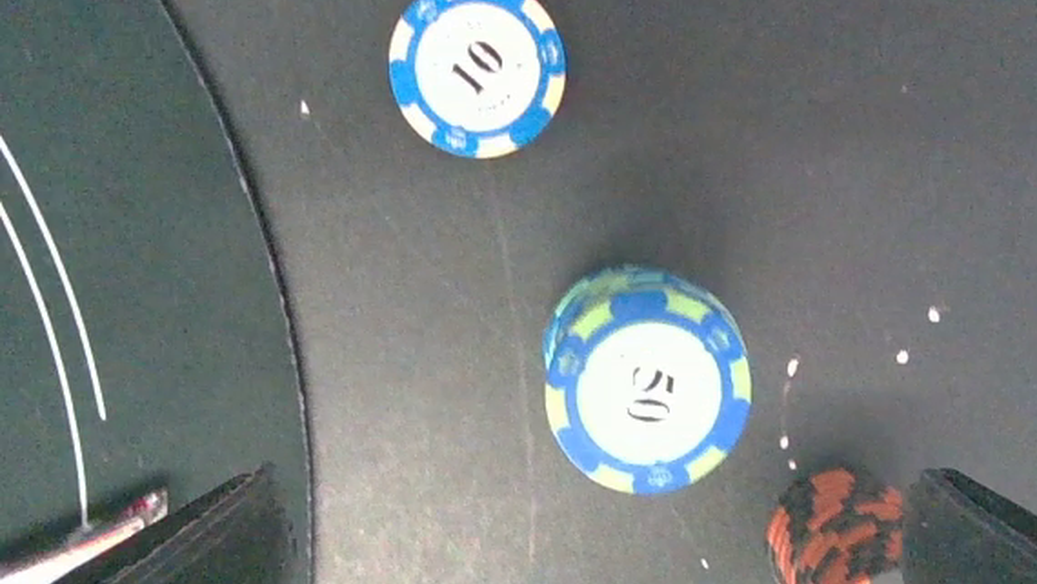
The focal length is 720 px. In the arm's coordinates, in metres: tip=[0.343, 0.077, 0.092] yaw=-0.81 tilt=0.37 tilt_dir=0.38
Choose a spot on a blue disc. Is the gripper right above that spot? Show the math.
Blue disc: at (475, 50)
Going straight down, the gripper lands at: (565, 417)
Gap right in the image ≈ -0.015 m
Gap up in the image ≈ 0.074 m
Image right, in the arm's axes = (cos(yaw), sin(yaw)) = (cos(-0.81), sin(-0.81)) = (0.689, -0.724)
Image up, in the arm's axes = (-sin(yaw), cos(yaw)) = (0.724, 0.689)
Move = gap right × image right + gap up × image up = -0.015 × (0.689, -0.724) + 0.074 × (0.724, 0.689) = (0.043, 0.062) m
Target = tip + move = (0.343, 0.077) + (0.043, 0.062) = (0.386, 0.139) m
Distance to move = √(0.043² + 0.062²) = 0.075 m
Lined up (within 0.02 m)? 0.075 ≥ 0.02, so no
